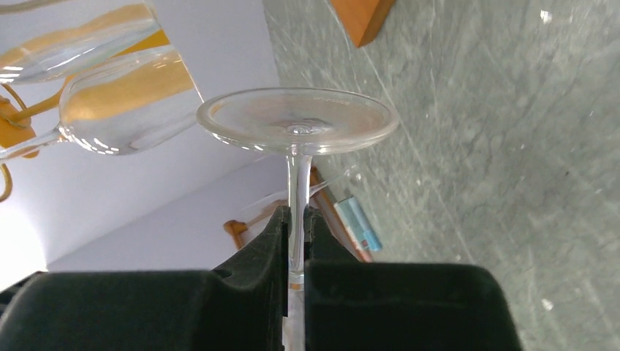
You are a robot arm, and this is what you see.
> Compute the depth of the spot at (169,203) in camera coordinates. Answer in mm. Leave out the unit.
1067
> Judging by depth only, is the spot at (205,31) nearer to the viewer than the spot at (269,198)? True or false?
true
> From where this photo was taken, how far away is the spot at (31,96), in mm? Leave out the unit.
565
> How far away from the viewer does the spot at (169,113) sit, in mm? Leave out the unit.
240
> Answer this for the image: the spot at (569,58) closer to the camera than the spot at (288,14)? True or false?
true
> Could you tell me how far apart the spot at (169,113) and the spot at (288,14) really are, in mm? Leave out the unit.
355
> How far is the spot at (205,31) to the spot at (269,198), in mm? Leave out the unit.
575
